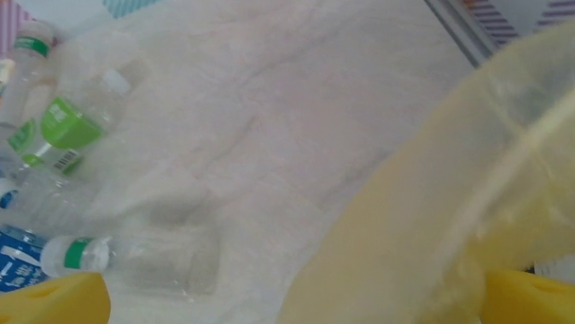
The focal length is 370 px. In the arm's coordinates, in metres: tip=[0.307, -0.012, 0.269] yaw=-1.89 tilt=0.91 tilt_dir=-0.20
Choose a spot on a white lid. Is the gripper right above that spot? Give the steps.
White lid: at (113, 78)
Where the gripper would land: (338, 314)
Gap right in the picture ≈ -0.241 m
Gap up in the picture ≈ 0.252 m
Picture right, in the arm's axes = (cos(yaw), sin(yaw)) = (cos(-1.89), sin(-1.89)) = (-0.314, -0.949)
Picture up, in the arm's axes = (-sin(yaw), cos(yaw)) = (0.949, -0.314)
Move = gap right × picture right + gap up × picture up = -0.241 × (-0.314, -0.949) + 0.252 × (0.949, -0.314) = (0.315, 0.150) m
Target = tip + move = (0.307, -0.012) + (0.315, 0.150) = (0.622, 0.138) m
Length of the move = √(0.315² + 0.150²) = 0.349 m
Lined up (within 0.02 m)? 0.349 ≥ 0.02, so no
